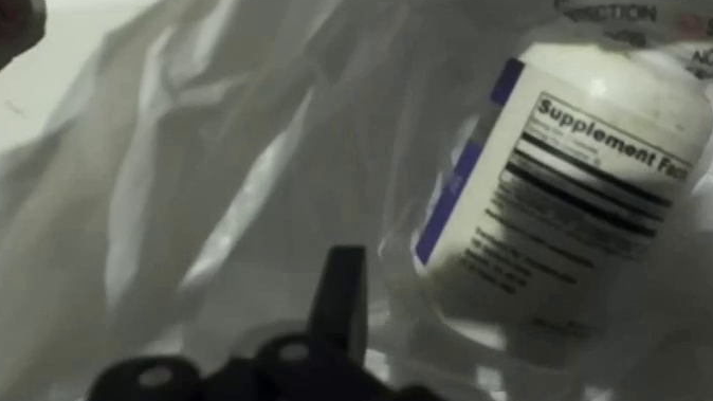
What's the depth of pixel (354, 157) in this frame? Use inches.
about 7.3 inches

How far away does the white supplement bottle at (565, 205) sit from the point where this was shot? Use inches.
about 5.8 inches

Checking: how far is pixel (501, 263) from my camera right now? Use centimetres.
about 15.3 centimetres

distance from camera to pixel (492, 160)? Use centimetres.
about 15.6 centimetres

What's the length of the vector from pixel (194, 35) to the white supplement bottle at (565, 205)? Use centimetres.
about 7.9 centimetres

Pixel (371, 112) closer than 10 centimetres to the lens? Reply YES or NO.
NO

